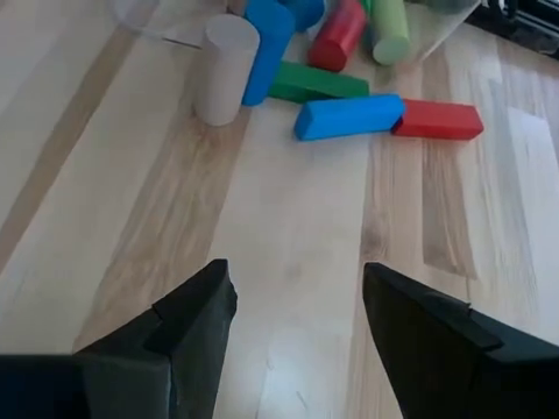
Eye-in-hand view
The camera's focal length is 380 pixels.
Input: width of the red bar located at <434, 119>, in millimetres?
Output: around 27 millimetres
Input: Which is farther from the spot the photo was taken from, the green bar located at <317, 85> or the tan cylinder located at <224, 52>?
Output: the green bar
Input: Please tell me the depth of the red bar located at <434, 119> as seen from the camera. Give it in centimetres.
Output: around 28 centimetres
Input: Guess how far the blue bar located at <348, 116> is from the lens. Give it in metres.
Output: around 0.25 metres
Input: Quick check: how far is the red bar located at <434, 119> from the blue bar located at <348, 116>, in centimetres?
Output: around 8 centimetres
